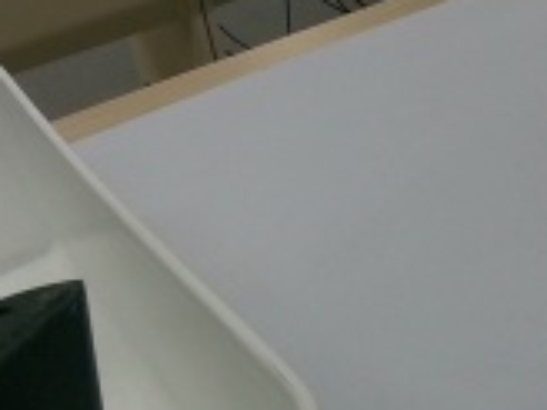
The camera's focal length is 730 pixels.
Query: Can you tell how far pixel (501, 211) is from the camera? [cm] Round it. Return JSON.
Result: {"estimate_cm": 32}
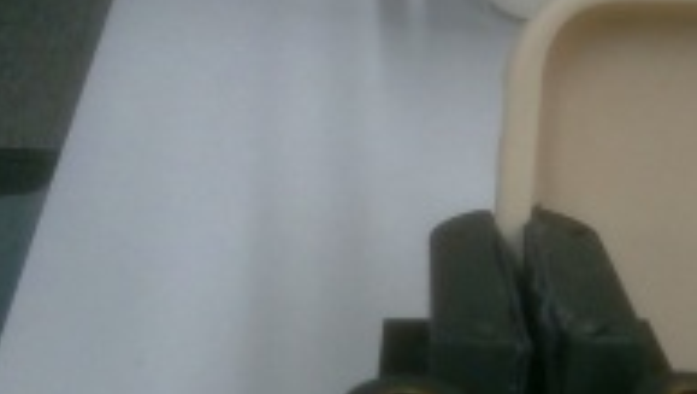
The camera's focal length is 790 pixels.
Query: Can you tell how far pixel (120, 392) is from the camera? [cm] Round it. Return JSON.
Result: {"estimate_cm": 19}
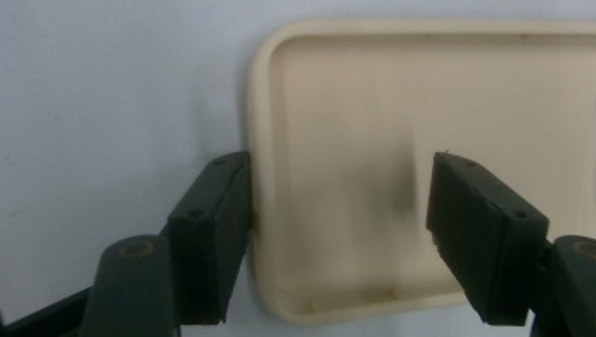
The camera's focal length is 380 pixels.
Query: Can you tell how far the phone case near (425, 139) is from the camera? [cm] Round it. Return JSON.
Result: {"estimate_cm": 12}
